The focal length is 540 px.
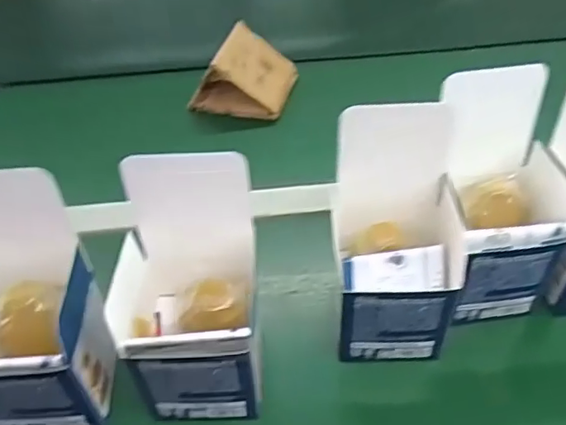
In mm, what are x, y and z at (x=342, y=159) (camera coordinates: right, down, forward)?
(43, -39, 396)

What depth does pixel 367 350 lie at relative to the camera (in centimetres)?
42.6

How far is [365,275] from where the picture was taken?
1.288 ft

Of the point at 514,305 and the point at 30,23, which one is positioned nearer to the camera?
the point at 514,305

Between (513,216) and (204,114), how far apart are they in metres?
0.40

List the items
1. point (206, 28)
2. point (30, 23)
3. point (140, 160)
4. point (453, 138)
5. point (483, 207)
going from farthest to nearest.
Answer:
point (206, 28) > point (30, 23) > point (483, 207) > point (453, 138) > point (140, 160)

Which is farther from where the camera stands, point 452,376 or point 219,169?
point 452,376

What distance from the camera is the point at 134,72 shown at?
2.727 ft

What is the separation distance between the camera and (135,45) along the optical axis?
0.82 m

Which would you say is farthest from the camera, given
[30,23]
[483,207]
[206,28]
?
[206,28]

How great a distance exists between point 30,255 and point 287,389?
0.743ft

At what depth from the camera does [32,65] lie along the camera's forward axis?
750mm

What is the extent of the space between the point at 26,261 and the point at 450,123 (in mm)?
314

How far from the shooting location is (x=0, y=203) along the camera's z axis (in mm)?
350

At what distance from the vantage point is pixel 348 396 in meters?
0.46

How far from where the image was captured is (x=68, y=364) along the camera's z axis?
0.34 m

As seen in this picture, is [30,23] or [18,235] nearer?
[18,235]

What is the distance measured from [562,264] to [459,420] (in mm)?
153

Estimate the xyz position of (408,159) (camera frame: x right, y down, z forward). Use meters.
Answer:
(0.092, -0.039, 0.397)

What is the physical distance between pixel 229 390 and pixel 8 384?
0.14m

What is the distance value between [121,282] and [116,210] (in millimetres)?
59

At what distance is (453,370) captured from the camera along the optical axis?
46.2 cm

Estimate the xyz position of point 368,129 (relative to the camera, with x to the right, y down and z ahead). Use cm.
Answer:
(6.1, -5.9, 38.4)
